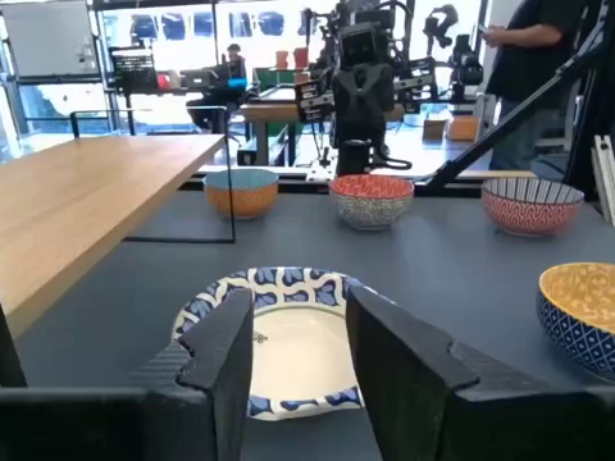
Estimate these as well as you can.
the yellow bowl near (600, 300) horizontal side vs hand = Right
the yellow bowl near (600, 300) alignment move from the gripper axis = Right by 29.4 cm and down by 12.6 cm
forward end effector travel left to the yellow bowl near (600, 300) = 23.2 cm
